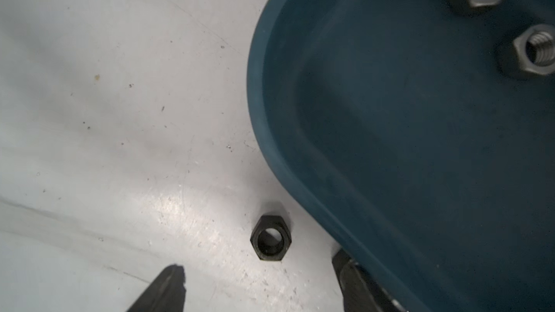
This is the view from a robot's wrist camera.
Q1. Quick check: width of the black nut at x=272, y=236? [inches] Roughly is fine. Format: JSON
A1. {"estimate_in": 1}

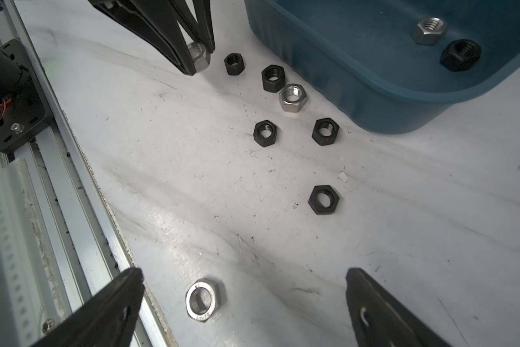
Q2. Quick check: width of the shiny silver nut at x=430, y=28? [inches] Roughly is fine. Format: JSON
A2. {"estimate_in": 1}

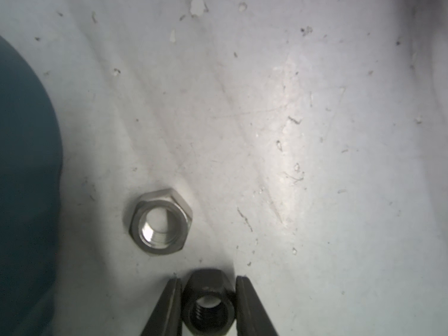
Q3. Quick check: width of the silver nut at x=162, y=218? [inches] Roughly is fine. Format: JSON
A3. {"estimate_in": 1}

